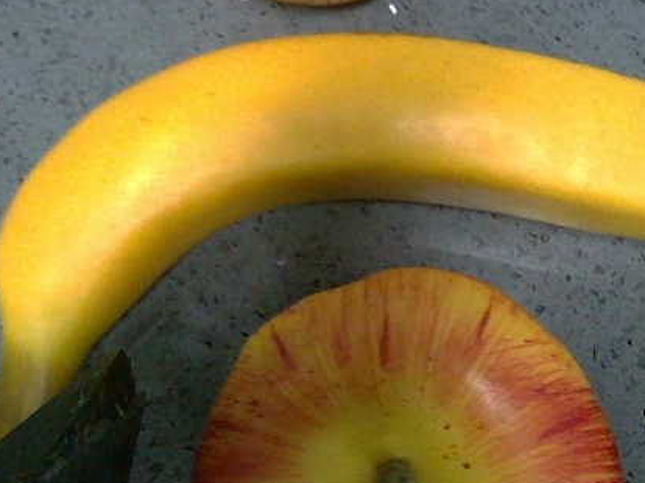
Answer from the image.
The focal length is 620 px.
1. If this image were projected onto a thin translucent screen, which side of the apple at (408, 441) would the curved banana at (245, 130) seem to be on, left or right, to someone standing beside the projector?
left
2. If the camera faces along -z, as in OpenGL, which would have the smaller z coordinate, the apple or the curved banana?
the curved banana
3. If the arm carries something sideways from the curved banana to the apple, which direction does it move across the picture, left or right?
right
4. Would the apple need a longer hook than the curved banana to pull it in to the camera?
no
